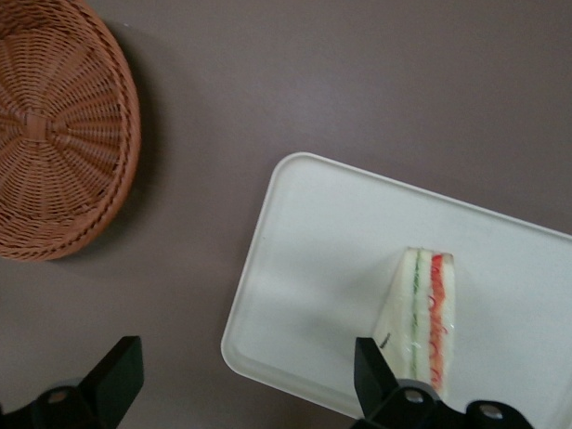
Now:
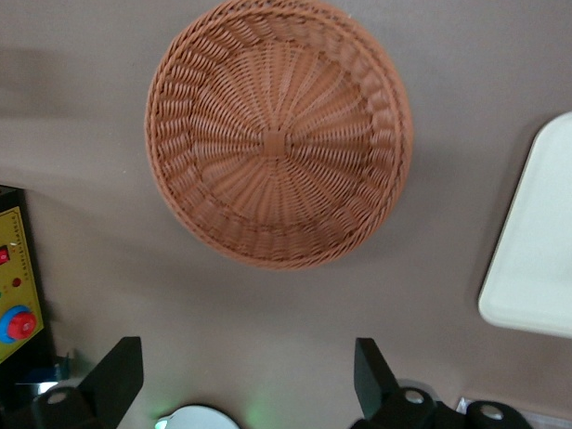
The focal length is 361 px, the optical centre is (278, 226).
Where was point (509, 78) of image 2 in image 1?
[254, 110]
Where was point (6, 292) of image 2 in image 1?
out of view
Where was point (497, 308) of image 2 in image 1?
[242, 357]
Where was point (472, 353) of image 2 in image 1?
[218, 408]
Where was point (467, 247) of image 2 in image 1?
[215, 278]
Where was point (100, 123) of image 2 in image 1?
out of view
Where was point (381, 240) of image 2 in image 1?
[134, 255]
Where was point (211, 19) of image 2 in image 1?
out of view
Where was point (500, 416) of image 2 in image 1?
on the gripper
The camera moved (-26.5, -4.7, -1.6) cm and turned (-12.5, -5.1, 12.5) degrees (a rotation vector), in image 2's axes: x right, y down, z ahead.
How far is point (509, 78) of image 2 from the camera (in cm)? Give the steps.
In image 1: (254, 110)
Lens distortion: small
Corrected for the turn = (254, 110) rotated by (12.5, 5.1, -12.5) degrees = (249, 22)
Shift in x = 249 − 509 = -260 px
Pixels from centre = 249 − 278 = -29 px
Depth = (focal length × move right − pixels from centre × move ahead) ÷ shift = (361 × (-26.5) − (-29) × (-1.6)) ÷ (-260) = (-9566.5 − 46.4) ÷ (-260) = -9612.9 ÷ (-260) = 37.0 cm
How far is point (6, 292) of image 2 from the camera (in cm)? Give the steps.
In image 1: out of view, so can't triangulate
Depth by eye ≈ 53.3 cm
